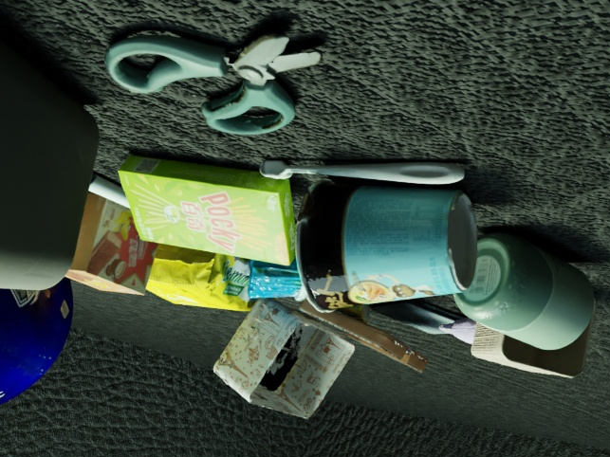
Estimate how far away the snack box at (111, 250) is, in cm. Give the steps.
Edge pixels: (125, 207), (103, 291)
True size across the line of sight ≈ 9.9 cm
Size in the image = √((125 - 103)² + (291 - 207)²) = 87 px
Focal length ≈ 870 px
Depth = focal length · true size / size in the image = 870 · 9.9 / 87 = 99.0 cm
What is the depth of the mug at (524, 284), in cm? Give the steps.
Edge pixels: (475, 269), (591, 319)
True size across the line of sight ≈ 11.3 cm
Size in the image = √((591 - 475)² + (319 - 269)²) = 126 px
Depth = focal length · true size / size in the image = 870 · 11.3 / 126 = 78.0 cm
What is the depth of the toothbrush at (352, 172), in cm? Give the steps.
Edge pixels: (260, 170), (464, 174)
True size across the line of sight ≈ 15.7 cm
Size in the image = √((464 - 260)² + (174 - 170)²) = 204 px
Depth = focal length · true size / size in the image = 870 · 15.7 / 204 = 67.0 cm
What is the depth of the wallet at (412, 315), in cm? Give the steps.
Edge pixels: (369, 307), (465, 317)
True size across the line of sight ≈ 13.2 cm
Size in the image = √((465 - 369)² + (317 - 307)²) = 97 px
Depth = focal length · true size / size in the image = 870 · 13.2 / 97 = 118.4 cm
